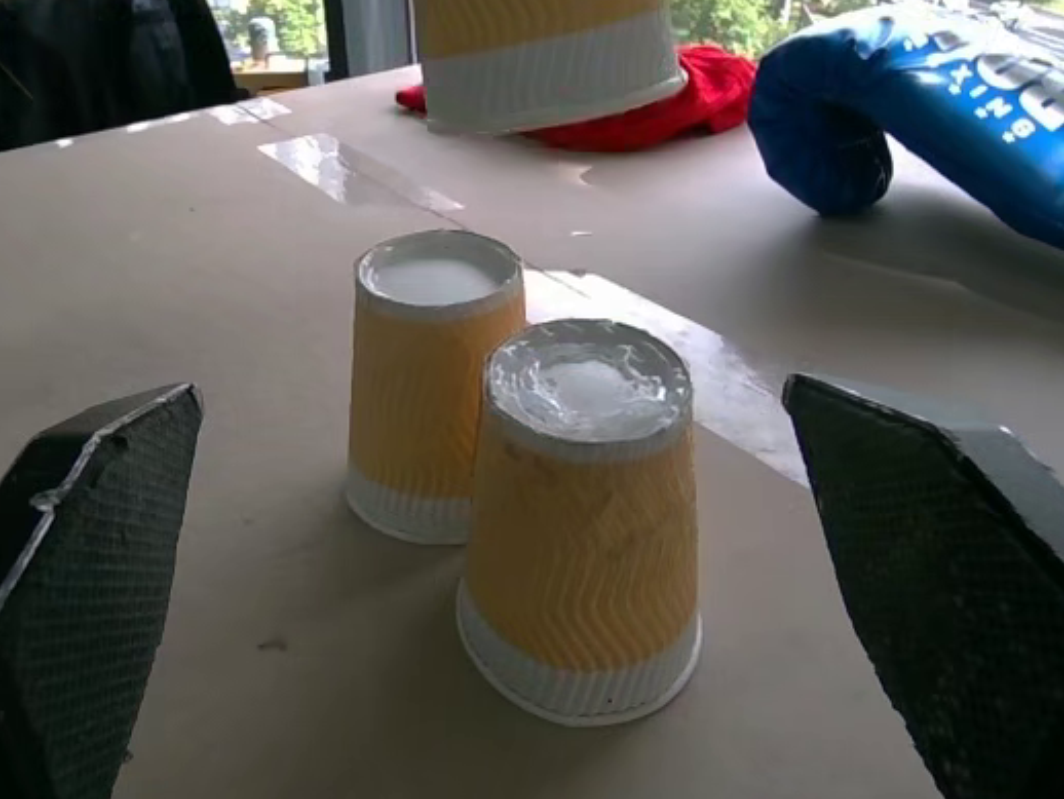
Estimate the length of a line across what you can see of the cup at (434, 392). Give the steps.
Actual size ~ 10.0 cm
Edge pixels: (428, 543), (442, 231)
Size in pixels = sqrt((442 - 428)**2 + (543 - 231)**2) = 312 px
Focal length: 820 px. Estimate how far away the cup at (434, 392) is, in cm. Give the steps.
Distance from the camera = focal length * actual size / size in pixels = 820 * 10.0 / 312 = 26.3 cm
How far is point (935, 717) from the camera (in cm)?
7.1
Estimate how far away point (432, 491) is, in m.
0.255
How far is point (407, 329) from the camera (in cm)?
23.9
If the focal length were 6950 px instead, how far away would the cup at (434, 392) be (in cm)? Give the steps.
Distance from the camera = focal length * actual size / size in pixels = 6950 * 10.0 / 312 = 222.8 cm
